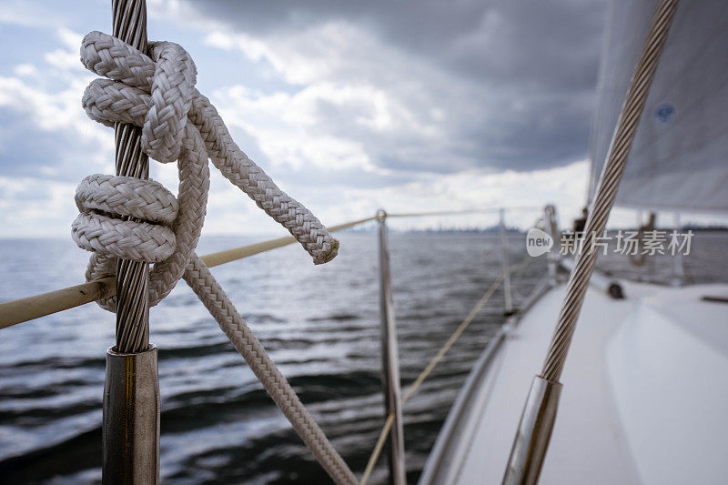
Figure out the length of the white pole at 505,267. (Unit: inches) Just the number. 23.6
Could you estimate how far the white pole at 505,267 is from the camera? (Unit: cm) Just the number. 270.8
